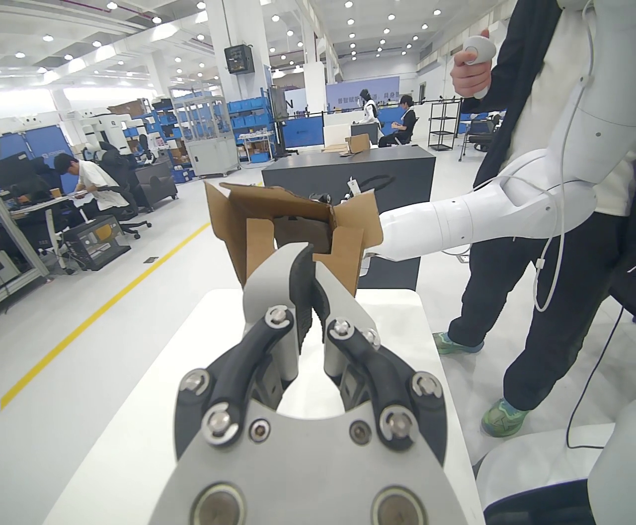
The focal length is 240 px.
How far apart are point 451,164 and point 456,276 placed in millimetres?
3612

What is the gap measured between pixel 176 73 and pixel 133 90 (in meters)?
1.110

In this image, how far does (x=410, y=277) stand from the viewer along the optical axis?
1.238 metres

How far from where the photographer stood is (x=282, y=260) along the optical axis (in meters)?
0.109

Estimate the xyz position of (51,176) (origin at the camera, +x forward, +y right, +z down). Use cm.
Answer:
(234.5, -279.3, -95.8)

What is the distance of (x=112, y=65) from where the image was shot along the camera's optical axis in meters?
4.875

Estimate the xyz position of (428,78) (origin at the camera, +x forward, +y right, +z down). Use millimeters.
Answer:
(5506, 2872, -4550)

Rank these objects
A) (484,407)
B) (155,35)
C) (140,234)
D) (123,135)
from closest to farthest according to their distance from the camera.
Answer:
(484,407), (140,234), (123,135), (155,35)

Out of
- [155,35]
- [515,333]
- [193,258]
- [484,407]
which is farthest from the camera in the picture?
[155,35]

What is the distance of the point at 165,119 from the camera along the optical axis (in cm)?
499.4

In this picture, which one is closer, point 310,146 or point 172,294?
point 172,294

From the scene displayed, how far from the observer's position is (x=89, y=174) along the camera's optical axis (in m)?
2.425

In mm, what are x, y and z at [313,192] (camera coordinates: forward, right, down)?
(1069, 16, -328)

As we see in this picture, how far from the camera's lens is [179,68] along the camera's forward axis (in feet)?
17.949

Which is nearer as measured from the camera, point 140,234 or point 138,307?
point 138,307

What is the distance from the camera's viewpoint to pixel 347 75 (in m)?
6.099

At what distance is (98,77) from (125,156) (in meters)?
3.630

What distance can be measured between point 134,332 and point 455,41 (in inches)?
312.39

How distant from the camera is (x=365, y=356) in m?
0.076

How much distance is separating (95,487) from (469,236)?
696 millimetres

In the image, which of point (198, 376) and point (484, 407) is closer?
point (198, 376)

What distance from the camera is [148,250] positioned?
2586mm

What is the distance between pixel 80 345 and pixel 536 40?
2430 mm
